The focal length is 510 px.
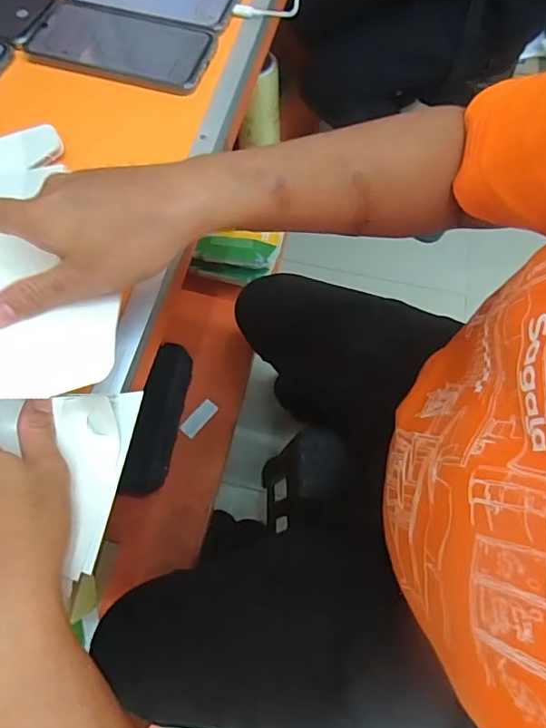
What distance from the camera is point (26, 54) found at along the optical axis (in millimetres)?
447

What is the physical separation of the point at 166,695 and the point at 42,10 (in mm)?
686

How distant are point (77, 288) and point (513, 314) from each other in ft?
0.863

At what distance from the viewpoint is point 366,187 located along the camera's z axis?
12.50 inches

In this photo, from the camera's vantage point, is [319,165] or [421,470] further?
[421,470]

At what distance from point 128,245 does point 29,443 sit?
128mm

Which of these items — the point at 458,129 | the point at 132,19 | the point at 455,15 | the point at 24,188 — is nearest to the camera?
the point at 458,129

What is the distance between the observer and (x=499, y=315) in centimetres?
34.8

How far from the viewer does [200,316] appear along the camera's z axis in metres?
1.015

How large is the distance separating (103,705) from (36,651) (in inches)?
1.52

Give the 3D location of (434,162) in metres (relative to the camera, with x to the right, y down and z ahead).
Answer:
(0.110, -0.139, 0.335)

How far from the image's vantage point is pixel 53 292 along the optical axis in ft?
0.928

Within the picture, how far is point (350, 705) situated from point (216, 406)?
578 millimetres

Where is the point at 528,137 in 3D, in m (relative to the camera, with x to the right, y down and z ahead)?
(0.151, -0.136, 0.291)

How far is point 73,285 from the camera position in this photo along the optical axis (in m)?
0.283

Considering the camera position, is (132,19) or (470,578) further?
(132,19)

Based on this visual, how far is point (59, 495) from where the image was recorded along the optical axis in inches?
10.96

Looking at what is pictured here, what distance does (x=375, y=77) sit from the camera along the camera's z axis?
99.8 cm

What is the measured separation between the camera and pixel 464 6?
2.939ft

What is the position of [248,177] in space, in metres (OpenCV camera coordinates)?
(-0.015, -0.110, 0.286)

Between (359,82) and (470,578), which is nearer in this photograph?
(470,578)

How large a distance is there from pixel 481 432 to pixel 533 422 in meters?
0.048

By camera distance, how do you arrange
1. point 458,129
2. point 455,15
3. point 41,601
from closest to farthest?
point 41,601, point 458,129, point 455,15
